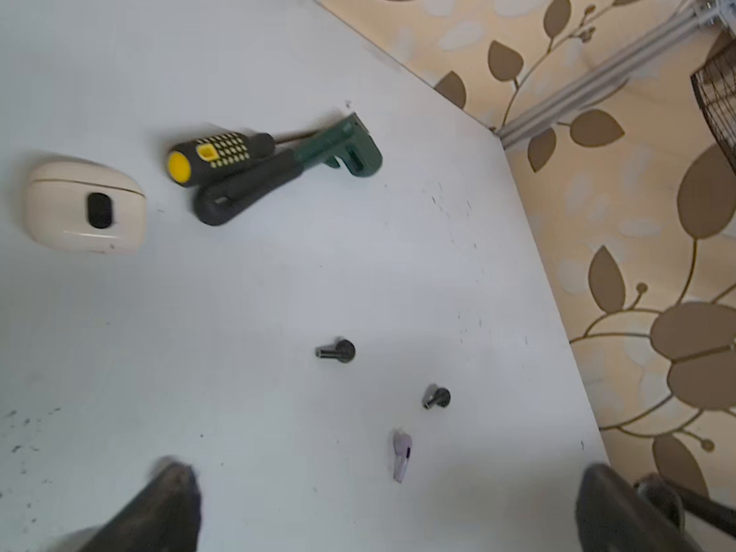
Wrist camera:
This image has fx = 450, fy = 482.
the lilac earbud at <402, 455> depth: 14 inches
distance camera to point <95, 218>: 9 inches
point <163, 14> camera depth: 13 inches
camera-nearest of point <640, 533> and point <387, 398>: point <640, 533>
closest to lens, point <432, 61> or point <397, 279>: point <397, 279>
point <414, 97> camera depth: 25 inches
